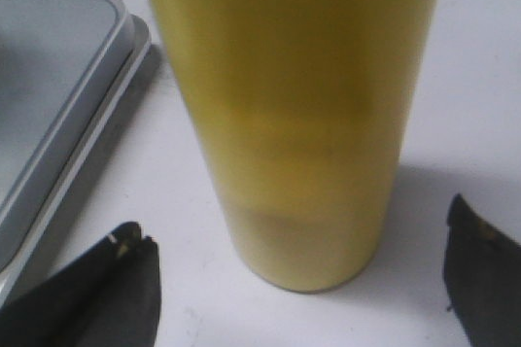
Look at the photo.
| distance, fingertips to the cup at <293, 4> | 6.3 centimetres |
